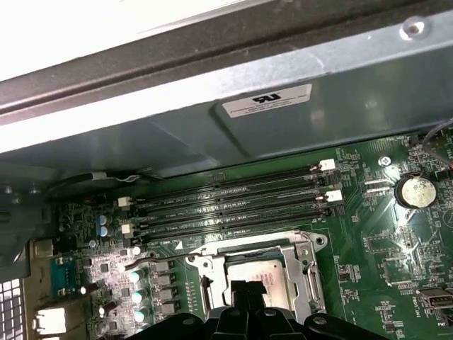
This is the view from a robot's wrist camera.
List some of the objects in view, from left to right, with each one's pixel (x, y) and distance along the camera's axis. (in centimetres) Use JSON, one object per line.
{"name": "black cable", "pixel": [121, 176], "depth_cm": 20.1}
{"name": "silver screw", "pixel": [191, 321], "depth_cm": 10.8}
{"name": "silver screw", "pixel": [269, 312], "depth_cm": 11.7}
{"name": "silver screw", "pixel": [318, 320], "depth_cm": 10.7}
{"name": "green motherboard", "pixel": [380, 212], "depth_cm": 18.8}
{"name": "silver screw", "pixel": [384, 161], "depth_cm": 19.0}
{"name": "silver screw", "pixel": [417, 27], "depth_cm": 5.4}
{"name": "black cable", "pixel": [425, 145], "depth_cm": 17.1}

